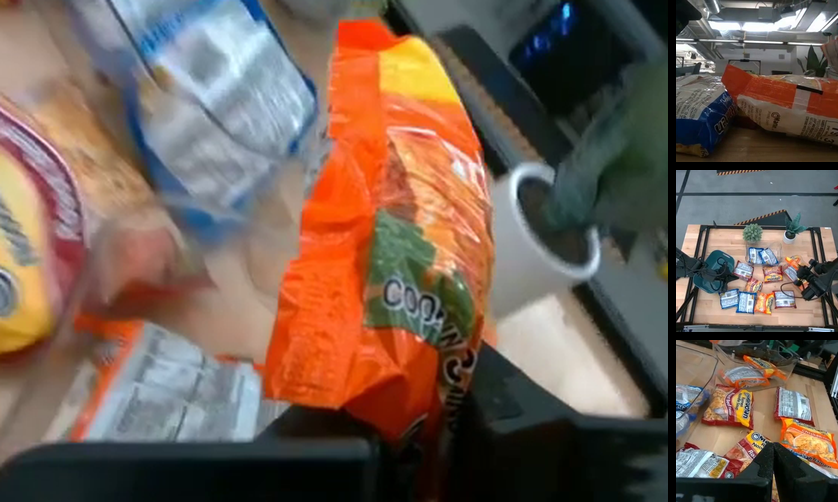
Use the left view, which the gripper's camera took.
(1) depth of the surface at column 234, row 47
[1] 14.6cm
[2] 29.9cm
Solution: 2
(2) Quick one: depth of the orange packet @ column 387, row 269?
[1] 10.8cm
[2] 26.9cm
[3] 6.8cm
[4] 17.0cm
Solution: 3
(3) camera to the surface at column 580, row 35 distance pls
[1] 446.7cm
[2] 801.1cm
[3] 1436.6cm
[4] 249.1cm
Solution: 4
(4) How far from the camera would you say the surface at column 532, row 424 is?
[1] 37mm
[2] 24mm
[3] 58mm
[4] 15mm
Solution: 3
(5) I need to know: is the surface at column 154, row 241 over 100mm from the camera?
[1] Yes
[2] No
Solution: 1
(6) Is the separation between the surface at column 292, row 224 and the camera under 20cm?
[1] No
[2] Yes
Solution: 1
